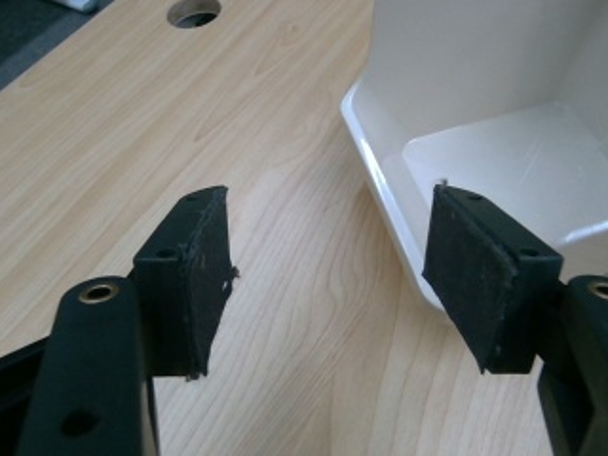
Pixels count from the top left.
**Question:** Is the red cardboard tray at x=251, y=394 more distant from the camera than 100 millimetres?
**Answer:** not found

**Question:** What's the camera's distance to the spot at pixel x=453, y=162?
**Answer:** about 269 millimetres

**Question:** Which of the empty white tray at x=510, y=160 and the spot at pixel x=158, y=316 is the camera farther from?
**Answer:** the empty white tray at x=510, y=160

